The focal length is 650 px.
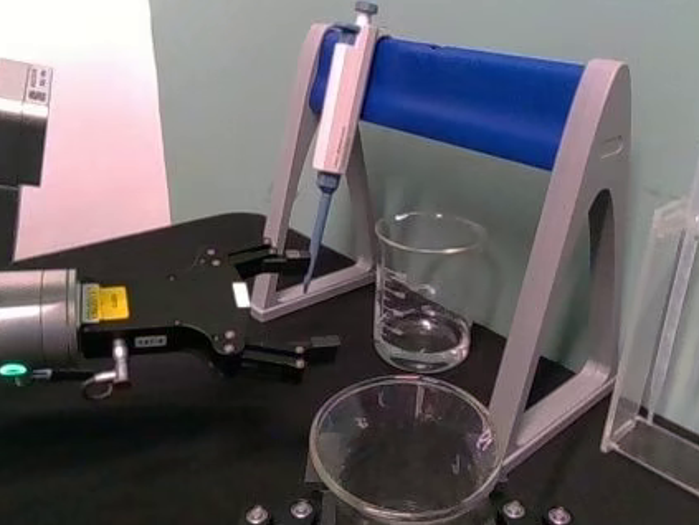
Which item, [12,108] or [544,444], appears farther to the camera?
[544,444]

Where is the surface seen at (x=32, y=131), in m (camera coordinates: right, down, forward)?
(-0.130, -0.054, 0.270)

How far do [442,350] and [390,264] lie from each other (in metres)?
0.09

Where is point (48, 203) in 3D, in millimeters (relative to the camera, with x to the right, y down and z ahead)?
(-471, -92, 1032)

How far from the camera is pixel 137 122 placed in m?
1.07

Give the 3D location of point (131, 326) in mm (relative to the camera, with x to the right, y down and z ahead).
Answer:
(-123, 36, 372)

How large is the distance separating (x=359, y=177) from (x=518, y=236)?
0.564 feet

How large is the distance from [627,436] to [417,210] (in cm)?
30.1

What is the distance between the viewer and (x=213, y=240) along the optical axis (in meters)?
0.81

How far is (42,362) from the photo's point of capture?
1.199ft

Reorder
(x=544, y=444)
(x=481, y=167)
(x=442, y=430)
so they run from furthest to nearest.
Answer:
(x=481, y=167) → (x=544, y=444) → (x=442, y=430)

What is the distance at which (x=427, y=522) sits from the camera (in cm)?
14.6

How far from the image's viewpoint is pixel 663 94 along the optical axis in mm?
447

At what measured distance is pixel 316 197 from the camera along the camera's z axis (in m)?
0.79

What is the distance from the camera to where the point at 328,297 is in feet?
2.23

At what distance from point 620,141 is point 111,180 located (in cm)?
87.7

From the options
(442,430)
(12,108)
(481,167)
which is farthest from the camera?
(481,167)

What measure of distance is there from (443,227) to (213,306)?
25.8cm

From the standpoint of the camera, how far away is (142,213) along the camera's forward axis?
113.0 cm

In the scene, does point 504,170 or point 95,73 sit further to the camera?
point 95,73

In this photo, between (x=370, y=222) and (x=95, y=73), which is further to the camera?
(x=95, y=73)

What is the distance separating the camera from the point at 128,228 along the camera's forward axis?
1.12 metres

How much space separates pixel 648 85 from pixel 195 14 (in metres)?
0.67
